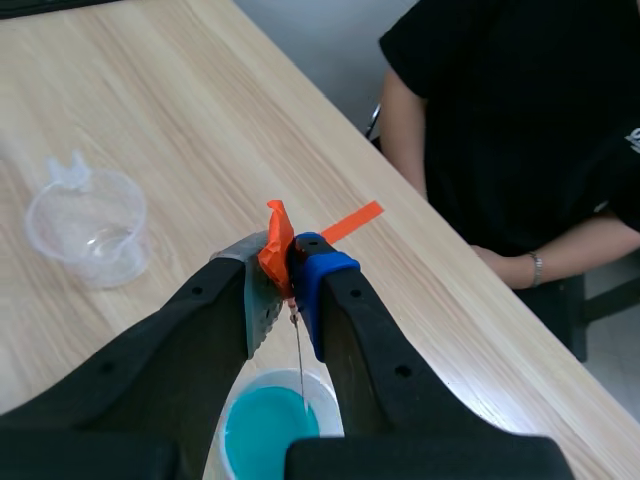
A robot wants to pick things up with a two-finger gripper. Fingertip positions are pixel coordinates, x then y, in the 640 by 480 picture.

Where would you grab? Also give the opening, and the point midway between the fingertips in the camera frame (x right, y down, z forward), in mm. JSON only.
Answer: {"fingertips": [[107, 213], [152, 195]], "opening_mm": 43, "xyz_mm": [-186, -32, 370]}

